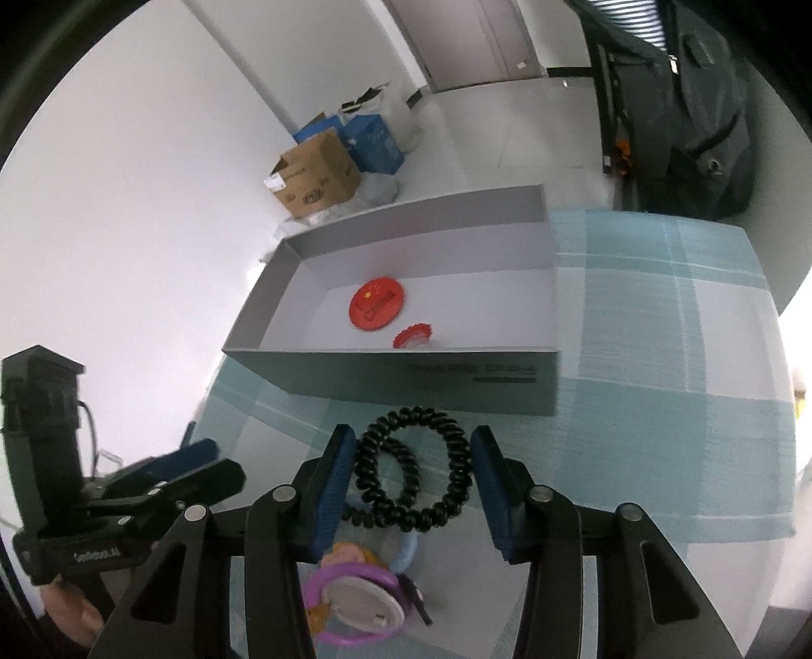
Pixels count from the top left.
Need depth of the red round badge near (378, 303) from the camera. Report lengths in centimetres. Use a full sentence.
The estimated depth of the red round badge near (378, 303) from the camera is 21.0 cm.
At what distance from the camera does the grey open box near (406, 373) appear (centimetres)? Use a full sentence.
Relative to the camera, the grey open box near (406, 373) sits at a depth of 12.6 cm.
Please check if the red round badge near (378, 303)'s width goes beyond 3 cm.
yes
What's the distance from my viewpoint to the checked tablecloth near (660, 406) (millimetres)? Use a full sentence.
The checked tablecloth near (660, 406) sits 113 mm from the camera.
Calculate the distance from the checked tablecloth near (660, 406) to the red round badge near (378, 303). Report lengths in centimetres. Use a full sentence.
distance from the checked tablecloth near (660, 406) to the red round badge near (378, 303) is roughly 18.1 cm
